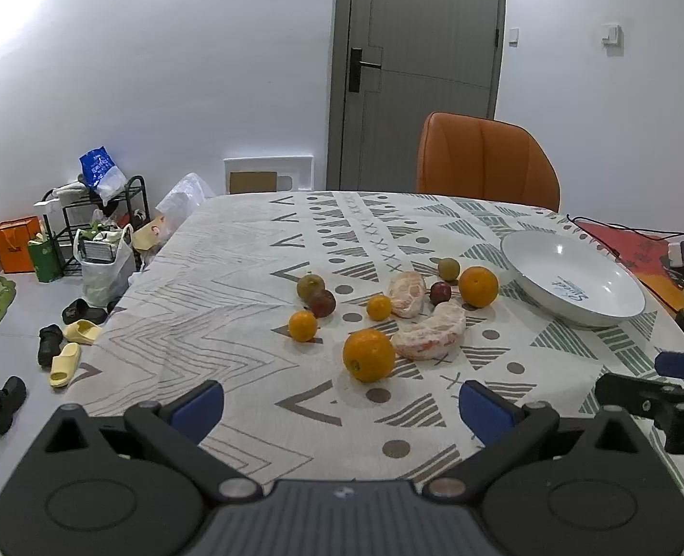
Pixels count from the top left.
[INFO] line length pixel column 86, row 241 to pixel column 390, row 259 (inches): 64.4
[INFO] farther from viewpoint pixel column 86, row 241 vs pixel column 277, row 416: pixel column 86, row 241
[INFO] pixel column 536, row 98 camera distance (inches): 52.5
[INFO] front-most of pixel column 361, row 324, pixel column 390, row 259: pixel column 361, row 324
